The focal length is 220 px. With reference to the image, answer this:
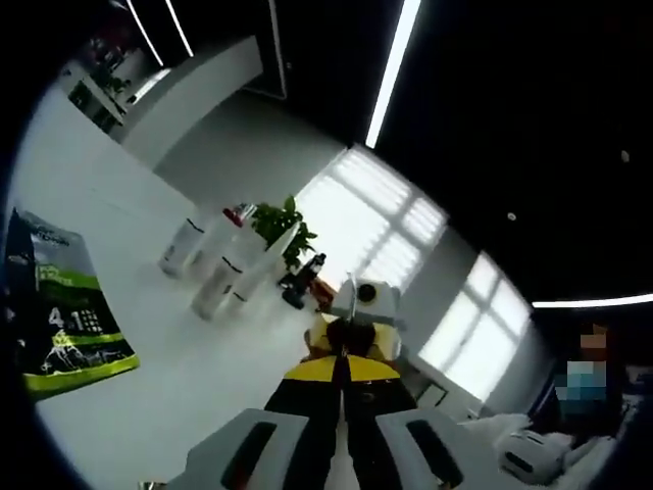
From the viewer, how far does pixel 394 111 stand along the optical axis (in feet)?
6.385

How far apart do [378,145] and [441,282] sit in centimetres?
192.3

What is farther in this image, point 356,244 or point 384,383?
point 356,244

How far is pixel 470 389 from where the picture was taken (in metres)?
2.152

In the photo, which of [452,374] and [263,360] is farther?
[452,374]

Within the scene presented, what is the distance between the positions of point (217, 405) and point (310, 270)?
0.800 meters

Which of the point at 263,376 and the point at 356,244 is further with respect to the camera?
the point at 356,244

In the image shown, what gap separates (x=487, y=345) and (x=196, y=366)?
3.264m

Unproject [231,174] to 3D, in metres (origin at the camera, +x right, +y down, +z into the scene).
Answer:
(-1.391, -1.090, 2.436)

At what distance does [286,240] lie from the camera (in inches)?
13.38

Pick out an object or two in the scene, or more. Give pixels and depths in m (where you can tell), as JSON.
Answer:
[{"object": "red cap", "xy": [233, 215], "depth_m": 0.337}, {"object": "white desk", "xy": [152, 368]}, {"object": "leafy green plant", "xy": [278, 228], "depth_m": 0.975}]

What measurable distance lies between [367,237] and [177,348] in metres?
2.406

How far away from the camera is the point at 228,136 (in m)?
2.526

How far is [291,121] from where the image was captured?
8.624ft

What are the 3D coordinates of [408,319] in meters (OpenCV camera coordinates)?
(0.821, 0.710, 2.329)

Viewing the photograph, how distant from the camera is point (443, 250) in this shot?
8.221ft

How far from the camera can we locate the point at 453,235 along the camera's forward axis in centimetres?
255.6

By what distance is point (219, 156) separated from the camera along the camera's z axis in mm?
2465
